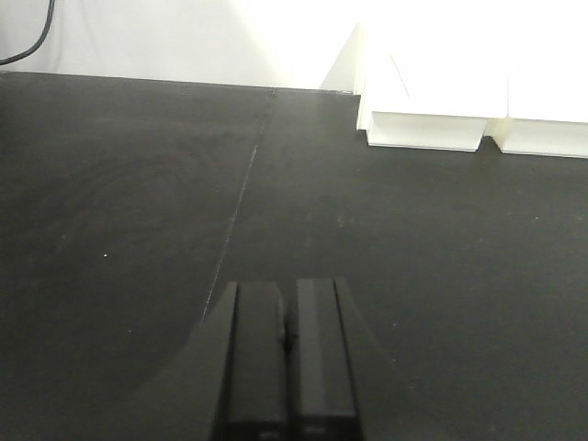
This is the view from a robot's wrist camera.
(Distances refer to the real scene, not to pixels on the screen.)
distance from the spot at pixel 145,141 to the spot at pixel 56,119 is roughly 13.7 centimetres
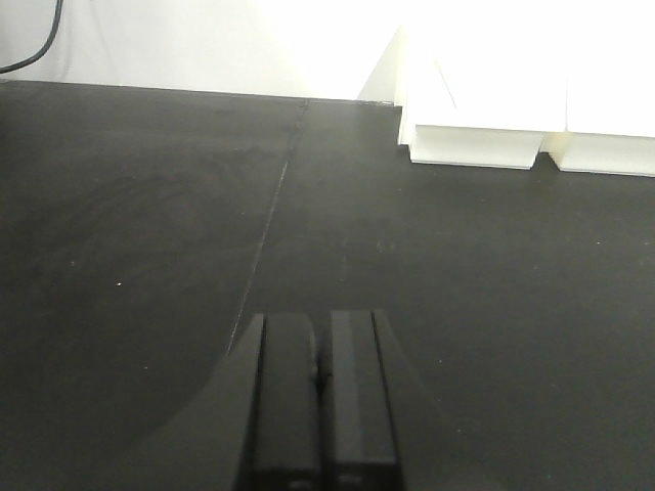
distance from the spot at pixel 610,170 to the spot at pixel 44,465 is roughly 55.5 centimetres
